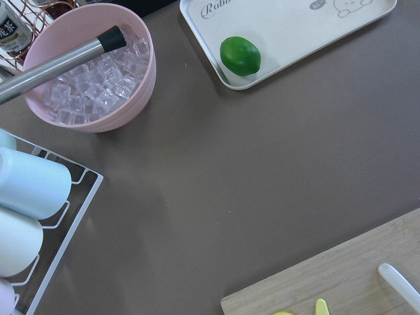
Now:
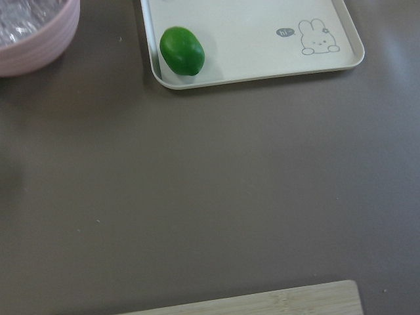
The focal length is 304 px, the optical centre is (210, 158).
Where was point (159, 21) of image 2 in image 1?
[210, 38]
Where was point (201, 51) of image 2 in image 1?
[256, 50]
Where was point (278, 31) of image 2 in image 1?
[311, 6]
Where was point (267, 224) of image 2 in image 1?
[363, 171]
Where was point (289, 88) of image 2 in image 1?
[339, 51]
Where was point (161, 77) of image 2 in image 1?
[230, 84]
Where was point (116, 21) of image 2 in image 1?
[175, 52]
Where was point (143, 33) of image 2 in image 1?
[200, 53]
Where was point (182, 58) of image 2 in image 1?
[243, 62]
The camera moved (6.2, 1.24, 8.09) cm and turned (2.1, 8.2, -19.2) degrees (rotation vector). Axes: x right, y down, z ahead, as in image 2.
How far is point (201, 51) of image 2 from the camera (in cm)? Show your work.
Same point in image 1: (256, 50)
Lens distortion: small
Corrected for the turn = (256, 50) rotated by (-2.1, -8.2, 19.2) degrees = (243, 77)
Disparity in x = 243 − 201 = 42 px
Pixels from centre = 243 − 210 = 33 px
Depth = (focal length × move right − pixels from centre × move ahead) ÷ disparity = (304 × 6.2 − 33 × 8.09) ÷ 42 = (1884.8 − 266.97) ÷ 42 = 1617.83 ÷ 42 = 38.5 cm
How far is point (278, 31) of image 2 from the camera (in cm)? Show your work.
Same point in image 1: (311, 6)
Lens distortion: small
Corrected for the turn = (311, 6) rotated by (-2.1, -8.2, 19.2) degrees = (303, 58)
Disparity in y = 58 − 31 = 27 px
Pixels from centre = 58 − 158 = -100 px
Depth = (focal length × move down − pixels from centre × move ahead) ÷ disparity = (304 × 1.24 − (-100) × 8.09) ÷ 27 = (376.96 − (-809)) ÷ 27 = 1185.96 ÷ 27 = 43.9 cm
